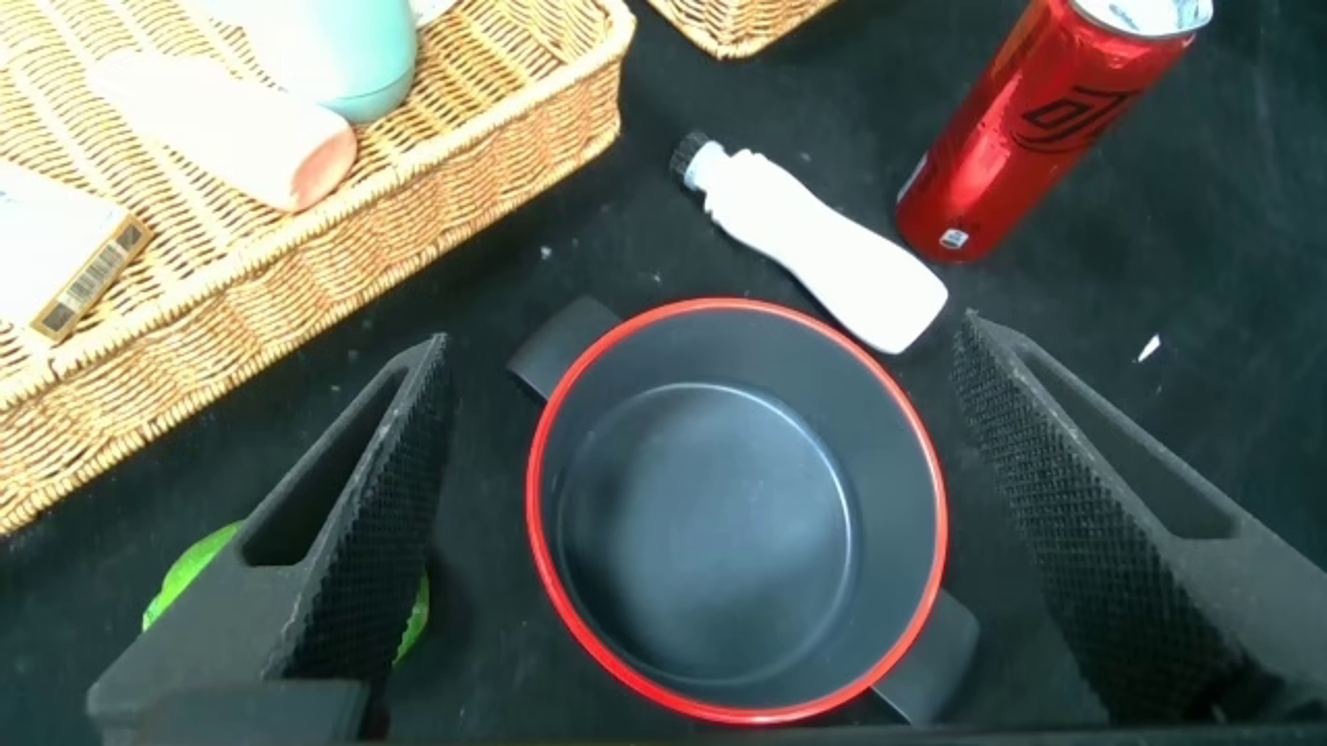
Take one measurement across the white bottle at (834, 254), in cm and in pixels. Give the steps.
True size ≈ 14.8 cm
Edge pixels: (689, 138), (925, 328)
Size in the image = √((925 − 689)² + (328 − 138)²) = 303 px
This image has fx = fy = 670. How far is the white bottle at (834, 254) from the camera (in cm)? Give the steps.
Depth = focal length × true size ÷ size in the image = 670 × 14.8 ÷ 303 = 32.7 cm
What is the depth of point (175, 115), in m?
0.299
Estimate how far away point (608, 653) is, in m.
0.208
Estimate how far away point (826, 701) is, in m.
0.206
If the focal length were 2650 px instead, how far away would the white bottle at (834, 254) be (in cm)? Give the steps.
Depth = focal length × true size ÷ size in the image = 2650 × 14.8 ÷ 303 = 129.4 cm
